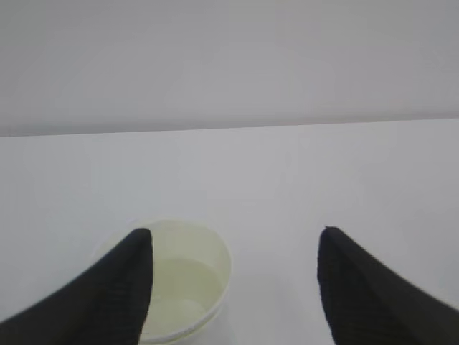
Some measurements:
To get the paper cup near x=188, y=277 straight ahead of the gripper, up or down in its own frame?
Down

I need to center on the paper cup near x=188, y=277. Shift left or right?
Left

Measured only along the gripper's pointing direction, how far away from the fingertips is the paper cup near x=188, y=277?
82 mm

